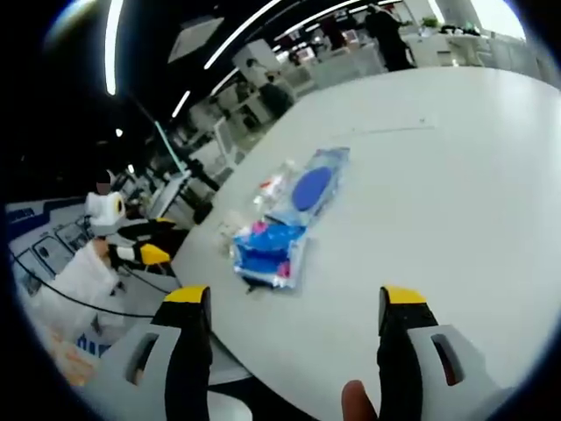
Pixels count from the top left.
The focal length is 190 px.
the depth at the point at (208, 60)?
~331.1 cm.

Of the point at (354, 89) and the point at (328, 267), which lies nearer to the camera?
The point at (328, 267).

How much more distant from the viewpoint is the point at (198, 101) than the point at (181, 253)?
~328.7 cm.

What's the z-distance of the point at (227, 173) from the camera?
~149.9 cm.

